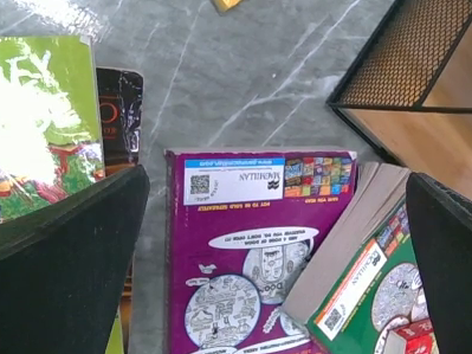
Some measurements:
The purple book is positioned to the gripper's left.
The forward distance from the fingertips along the gripper's pointing direction to the purple book is 2.6 in.
